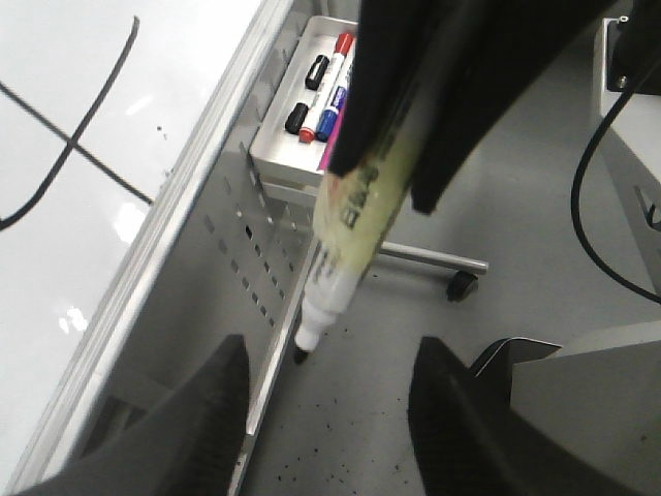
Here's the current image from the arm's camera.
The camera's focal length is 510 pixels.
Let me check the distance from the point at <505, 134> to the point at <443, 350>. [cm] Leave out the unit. 137
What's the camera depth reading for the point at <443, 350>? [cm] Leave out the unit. 11
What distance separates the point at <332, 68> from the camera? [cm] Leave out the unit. 55
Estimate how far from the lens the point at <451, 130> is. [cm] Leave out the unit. 12
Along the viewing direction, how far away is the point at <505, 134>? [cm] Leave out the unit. 137
